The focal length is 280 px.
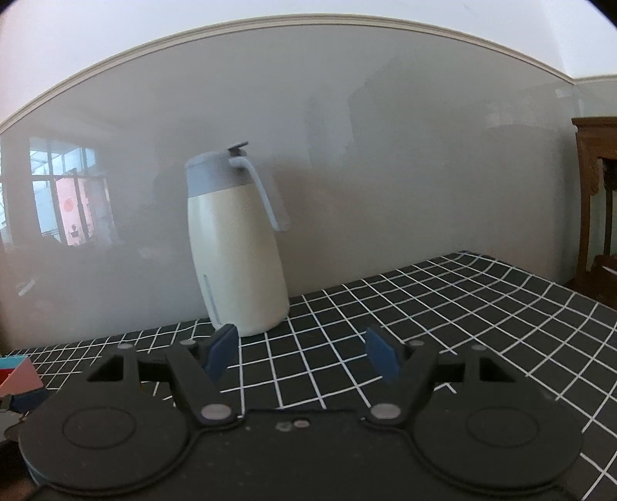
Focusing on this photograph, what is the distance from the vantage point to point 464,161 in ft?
1.745

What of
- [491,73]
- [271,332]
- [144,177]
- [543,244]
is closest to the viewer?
[271,332]

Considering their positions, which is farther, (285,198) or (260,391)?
(285,198)

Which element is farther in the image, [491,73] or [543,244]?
[543,244]

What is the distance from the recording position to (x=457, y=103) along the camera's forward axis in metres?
0.502

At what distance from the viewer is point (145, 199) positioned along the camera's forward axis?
0.439 m

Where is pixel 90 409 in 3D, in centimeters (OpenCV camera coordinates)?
(-5.0, 3.4, 4.7)

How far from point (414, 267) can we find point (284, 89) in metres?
0.411

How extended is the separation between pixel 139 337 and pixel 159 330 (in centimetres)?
4.0

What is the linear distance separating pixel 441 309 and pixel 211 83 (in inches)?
20.53

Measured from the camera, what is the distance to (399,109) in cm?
48.5

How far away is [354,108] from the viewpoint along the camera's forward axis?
0.470m

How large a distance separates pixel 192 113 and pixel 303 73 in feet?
0.688

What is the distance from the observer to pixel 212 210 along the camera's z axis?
0.354m

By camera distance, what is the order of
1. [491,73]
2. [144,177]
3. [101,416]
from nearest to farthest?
[101,416], [144,177], [491,73]

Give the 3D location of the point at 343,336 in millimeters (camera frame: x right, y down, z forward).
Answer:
(52, 94, 355)

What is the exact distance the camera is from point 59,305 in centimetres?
43.7

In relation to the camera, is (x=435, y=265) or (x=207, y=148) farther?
(x=435, y=265)

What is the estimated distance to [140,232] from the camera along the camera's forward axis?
0.448 metres

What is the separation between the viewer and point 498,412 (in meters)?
0.048

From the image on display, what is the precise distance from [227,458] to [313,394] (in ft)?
0.787

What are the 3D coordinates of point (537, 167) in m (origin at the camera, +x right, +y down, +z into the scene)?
(0.667, -0.271, 0.579)

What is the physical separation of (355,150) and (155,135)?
35.9 centimetres
